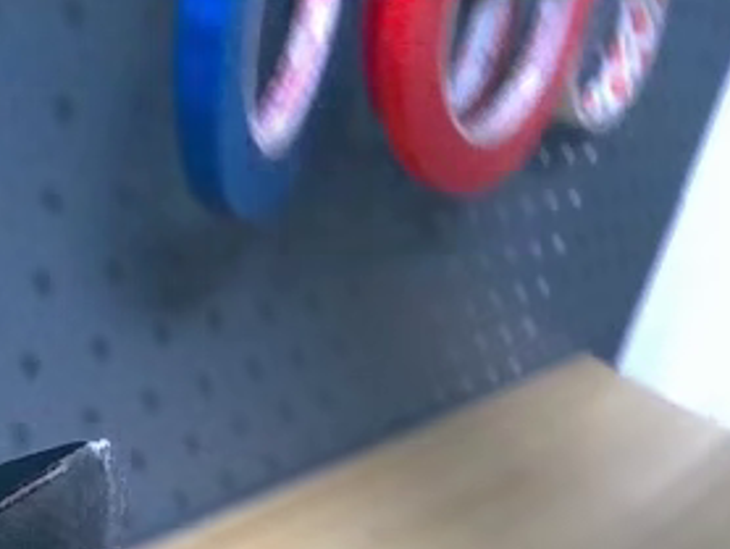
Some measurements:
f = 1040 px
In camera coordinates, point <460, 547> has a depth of 40.6 centimeters.
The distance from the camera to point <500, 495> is 44.9 centimeters.
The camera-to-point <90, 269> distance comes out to 30.8 centimeters.
